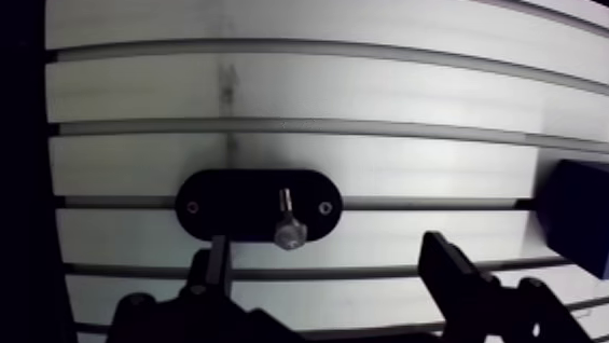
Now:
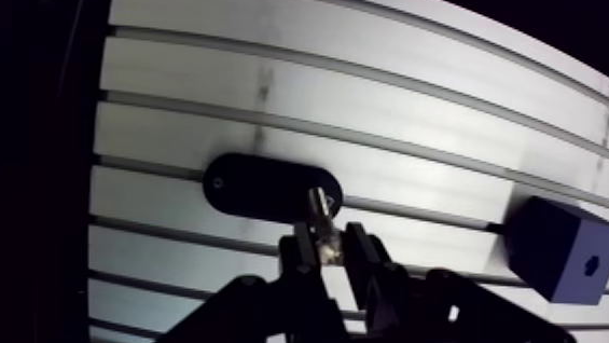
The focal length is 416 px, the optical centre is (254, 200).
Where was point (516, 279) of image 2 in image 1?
[558, 258]
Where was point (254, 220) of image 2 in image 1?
[241, 243]
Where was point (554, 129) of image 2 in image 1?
[571, 80]
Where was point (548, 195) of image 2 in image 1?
[578, 156]
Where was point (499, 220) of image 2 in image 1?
[528, 194]
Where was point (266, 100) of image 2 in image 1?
[233, 103]
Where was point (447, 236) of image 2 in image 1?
[473, 224]
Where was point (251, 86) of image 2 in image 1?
[213, 90]
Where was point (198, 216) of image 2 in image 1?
[180, 248]
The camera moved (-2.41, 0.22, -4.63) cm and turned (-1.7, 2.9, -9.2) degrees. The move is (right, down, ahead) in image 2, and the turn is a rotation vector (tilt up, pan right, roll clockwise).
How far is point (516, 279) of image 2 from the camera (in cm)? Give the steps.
Same point in image 1: (558, 258)
Lens distortion: too large to triangulate
Depth by eye ≈ 34.4 cm
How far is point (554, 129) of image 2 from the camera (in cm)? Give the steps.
Same point in image 1: (571, 80)
Lens distortion: too large to triangulate
Depth by eye ≈ 30.8 cm
